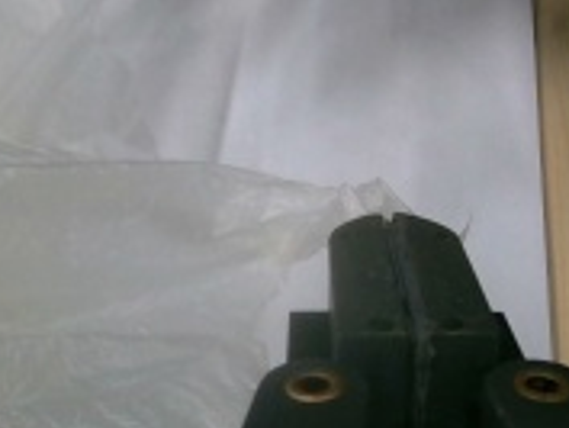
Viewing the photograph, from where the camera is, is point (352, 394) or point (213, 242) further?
point (213, 242)

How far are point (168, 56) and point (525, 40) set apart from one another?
0.495ft

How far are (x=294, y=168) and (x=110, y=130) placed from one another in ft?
0.263

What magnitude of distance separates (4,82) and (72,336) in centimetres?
14.8

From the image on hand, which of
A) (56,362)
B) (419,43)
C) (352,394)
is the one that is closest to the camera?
(352,394)

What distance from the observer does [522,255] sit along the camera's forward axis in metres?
0.218

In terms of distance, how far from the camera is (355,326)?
0.081 metres

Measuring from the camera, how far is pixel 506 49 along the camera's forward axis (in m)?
0.280

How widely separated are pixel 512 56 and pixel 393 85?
0.050 m

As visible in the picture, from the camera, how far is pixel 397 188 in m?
0.243

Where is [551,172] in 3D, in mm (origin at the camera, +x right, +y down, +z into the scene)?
(94, -15, 239)

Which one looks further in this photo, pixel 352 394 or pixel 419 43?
pixel 419 43

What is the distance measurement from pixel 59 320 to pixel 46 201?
5.1cm

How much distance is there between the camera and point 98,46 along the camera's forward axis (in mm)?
319

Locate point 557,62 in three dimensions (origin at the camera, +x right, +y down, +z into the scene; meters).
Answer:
(0.110, -0.061, 0.275)

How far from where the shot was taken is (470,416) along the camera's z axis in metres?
0.077

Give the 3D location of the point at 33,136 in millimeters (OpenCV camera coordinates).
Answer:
(-101, -31, 289)

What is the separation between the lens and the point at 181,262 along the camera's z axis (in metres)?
0.234

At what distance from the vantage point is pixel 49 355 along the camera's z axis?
8.59 inches

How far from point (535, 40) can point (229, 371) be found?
0.610ft

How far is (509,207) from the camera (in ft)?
0.754

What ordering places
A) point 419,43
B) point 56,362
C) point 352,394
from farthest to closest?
point 419,43, point 56,362, point 352,394

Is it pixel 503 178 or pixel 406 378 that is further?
pixel 503 178
